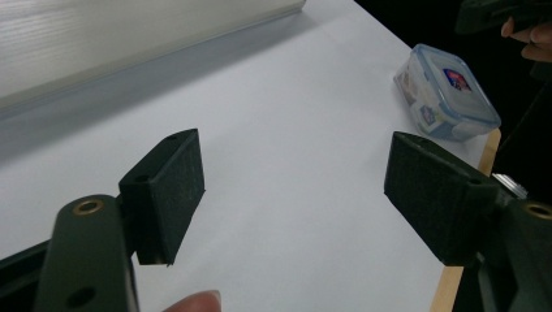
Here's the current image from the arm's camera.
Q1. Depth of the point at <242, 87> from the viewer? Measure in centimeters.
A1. 28.3 centimeters, roughly.

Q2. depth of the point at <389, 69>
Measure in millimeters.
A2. The depth is 411 millimeters.

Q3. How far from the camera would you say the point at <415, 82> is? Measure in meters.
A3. I'd estimate 0.351 meters.

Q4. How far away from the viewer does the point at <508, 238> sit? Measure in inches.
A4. Maybe 2.5 inches.

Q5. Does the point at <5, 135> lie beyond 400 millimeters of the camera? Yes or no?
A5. No.

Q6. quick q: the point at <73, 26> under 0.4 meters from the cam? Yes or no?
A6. Yes.

